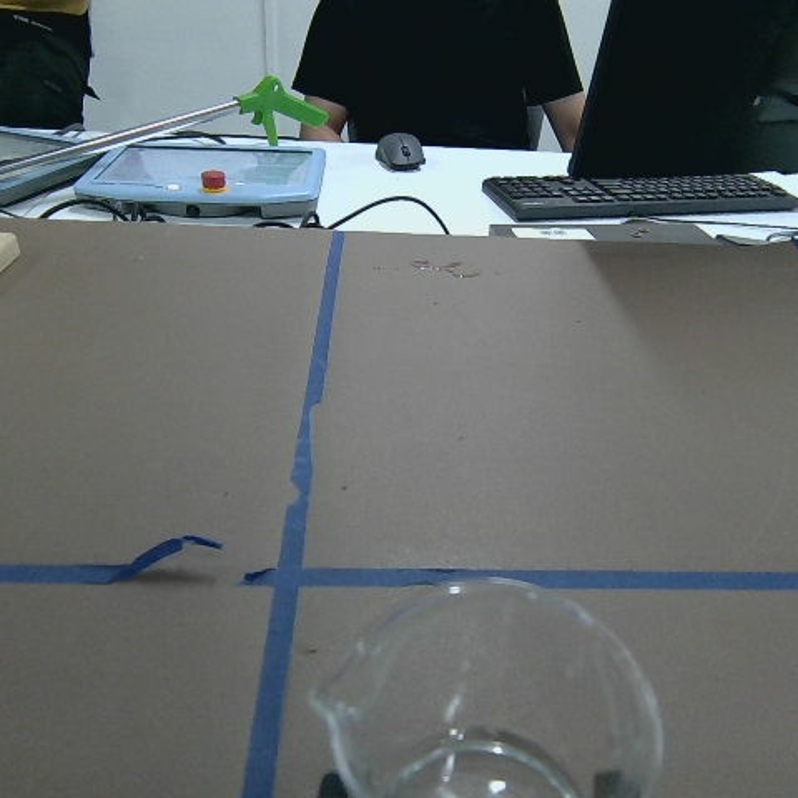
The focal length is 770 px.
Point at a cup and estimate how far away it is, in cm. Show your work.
Pixel: (491, 690)
Opposite edges: (313, 688), (650, 688)
Size in pixels = 650 − 313 = 337 px
Actual size ≈ 12.2 cm
Depth = focal length × actual size ÷ size in pixels = 770 × 12.2 ÷ 337 = 27.9 cm
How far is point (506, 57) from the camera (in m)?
1.459
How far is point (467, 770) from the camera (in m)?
0.242
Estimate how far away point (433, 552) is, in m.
0.333
